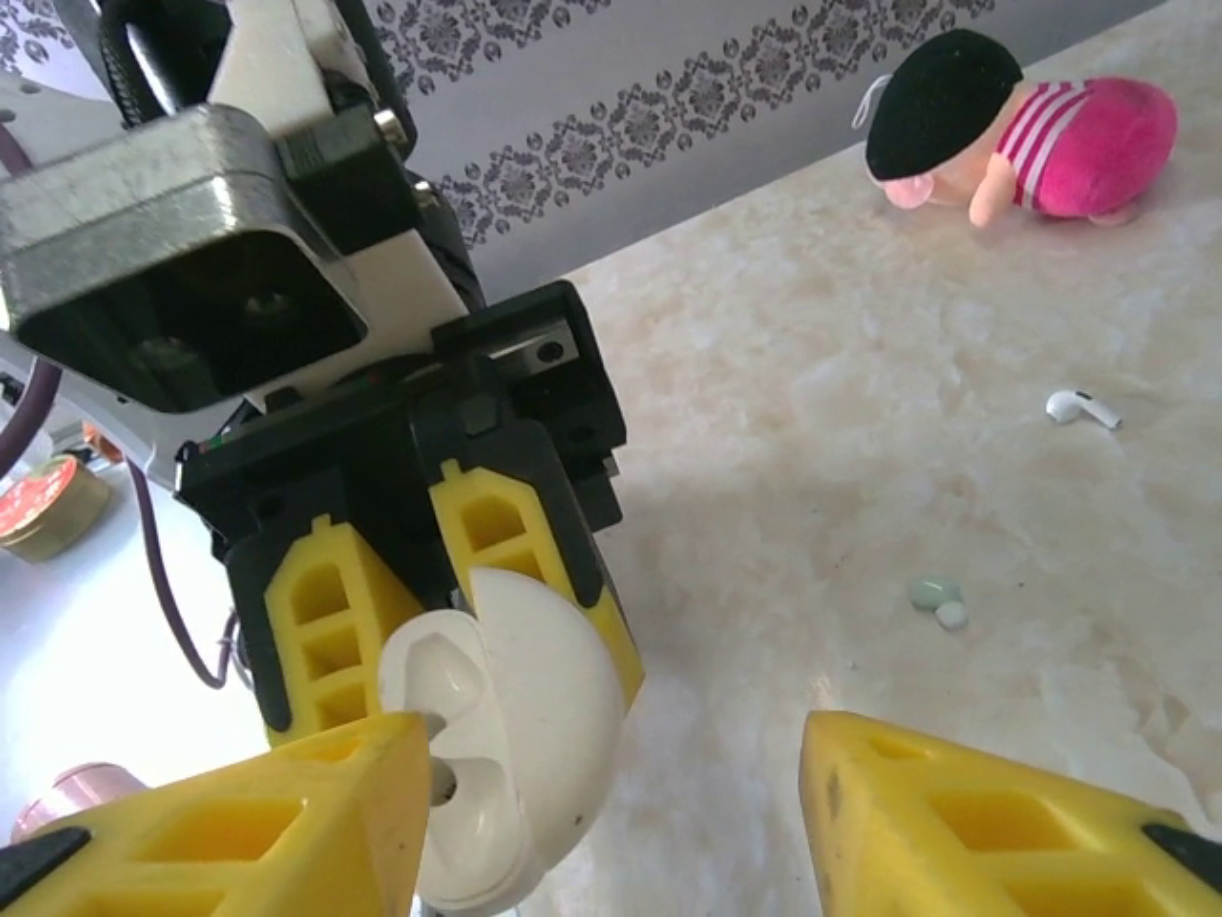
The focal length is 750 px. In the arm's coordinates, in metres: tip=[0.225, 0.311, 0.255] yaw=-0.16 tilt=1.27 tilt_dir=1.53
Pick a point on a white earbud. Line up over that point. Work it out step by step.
White earbud: at (1062, 405)
Where the gripper would land: below the image
Error right in the image ~ 0.160 m
Error up in the image ~ 0.249 m
Image right, in the arm's axes = (cos(yaw), sin(yaw)) = (cos(-0.16), sin(-0.16)) = (0.987, -0.159)
Image up, in the arm's axes = (-sin(yaw), cos(yaw)) = (0.159, 0.987)
Move = error right * image right + error up * image up = 0.160 * (0.987, -0.159) + 0.249 * (0.159, 0.987) = (0.198, 0.220) m
Goal = tip + move = (0.225, 0.311) + (0.198, 0.220) = (0.423, 0.531) m
Distance to move = sqrt(0.198**2 + 0.220**2) = 0.296 m
Lined up before the move (within 0.02 m)? 0.296 >= 0.02, so no
